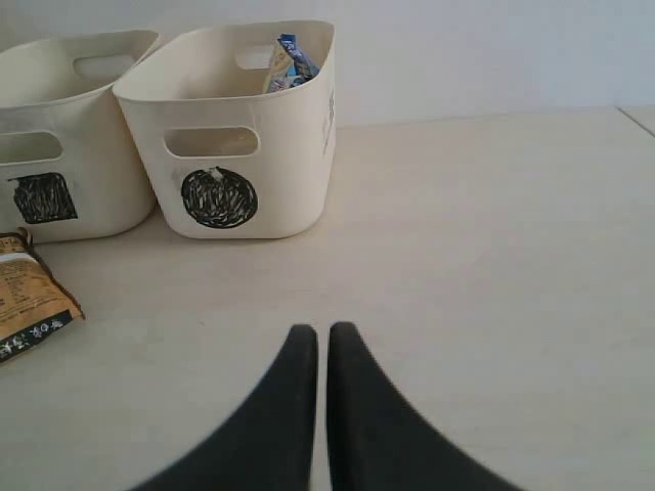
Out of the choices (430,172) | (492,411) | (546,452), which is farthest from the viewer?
(430,172)

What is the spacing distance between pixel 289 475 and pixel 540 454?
27.1 cm

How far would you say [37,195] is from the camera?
46.9 centimetres

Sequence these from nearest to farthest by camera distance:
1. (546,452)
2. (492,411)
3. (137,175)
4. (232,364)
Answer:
(546,452) < (492,411) < (232,364) < (137,175)

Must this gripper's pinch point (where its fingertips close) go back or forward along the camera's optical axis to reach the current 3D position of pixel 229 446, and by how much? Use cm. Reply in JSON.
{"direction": "back", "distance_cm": 5.2}

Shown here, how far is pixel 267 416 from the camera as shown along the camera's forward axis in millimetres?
77

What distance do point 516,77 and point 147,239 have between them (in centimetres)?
48.4

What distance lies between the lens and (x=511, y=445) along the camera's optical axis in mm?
288

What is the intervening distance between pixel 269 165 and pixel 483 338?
0.215 m

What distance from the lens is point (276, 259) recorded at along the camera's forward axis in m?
0.453

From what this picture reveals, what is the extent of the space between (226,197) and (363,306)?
15.6cm

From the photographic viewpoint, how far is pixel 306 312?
1.291ft

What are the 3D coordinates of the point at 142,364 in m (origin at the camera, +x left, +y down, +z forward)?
(0.133, 0.102, 0.365)

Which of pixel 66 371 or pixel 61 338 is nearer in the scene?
pixel 66 371

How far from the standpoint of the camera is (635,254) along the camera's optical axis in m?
0.415

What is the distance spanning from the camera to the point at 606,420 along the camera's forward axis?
295 millimetres

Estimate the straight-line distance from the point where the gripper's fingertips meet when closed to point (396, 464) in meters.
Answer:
0.056

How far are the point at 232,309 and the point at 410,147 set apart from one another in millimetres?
321

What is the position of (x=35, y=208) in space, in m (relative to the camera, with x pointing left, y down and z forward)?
(0.274, -0.013, 0.477)

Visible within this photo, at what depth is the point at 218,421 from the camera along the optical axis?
319 millimetres

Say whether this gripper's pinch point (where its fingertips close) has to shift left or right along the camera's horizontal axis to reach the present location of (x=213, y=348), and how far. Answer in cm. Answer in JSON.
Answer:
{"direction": "left", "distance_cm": 8.3}

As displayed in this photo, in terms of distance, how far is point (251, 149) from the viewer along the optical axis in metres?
0.429

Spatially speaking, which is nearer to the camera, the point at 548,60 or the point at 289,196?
the point at 289,196

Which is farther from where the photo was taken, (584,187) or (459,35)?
(459,35)

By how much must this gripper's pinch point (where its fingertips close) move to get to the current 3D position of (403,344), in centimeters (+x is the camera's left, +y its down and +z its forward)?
(-5.4, 5.4, 23.7)

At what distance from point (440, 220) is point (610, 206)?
0.514 feet

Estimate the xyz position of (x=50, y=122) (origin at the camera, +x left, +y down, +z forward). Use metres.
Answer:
(0.231, -0.083, 0.425)
